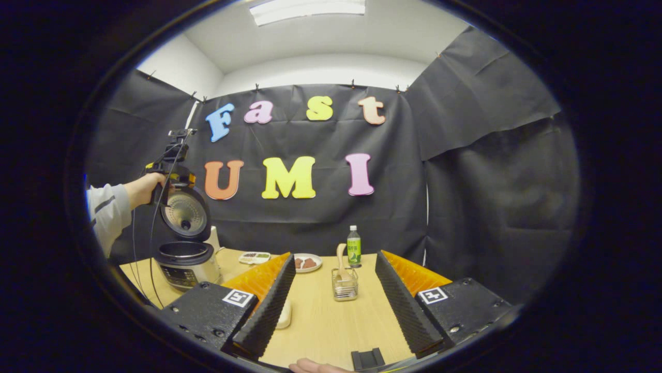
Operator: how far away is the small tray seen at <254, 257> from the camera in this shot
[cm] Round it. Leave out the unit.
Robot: 73
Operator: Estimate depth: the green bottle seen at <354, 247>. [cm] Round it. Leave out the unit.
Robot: 69
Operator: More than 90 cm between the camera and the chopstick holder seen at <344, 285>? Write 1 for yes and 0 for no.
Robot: 0
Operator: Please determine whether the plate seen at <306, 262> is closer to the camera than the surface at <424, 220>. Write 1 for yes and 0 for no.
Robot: 1
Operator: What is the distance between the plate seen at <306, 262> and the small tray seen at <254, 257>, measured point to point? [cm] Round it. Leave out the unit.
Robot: 29
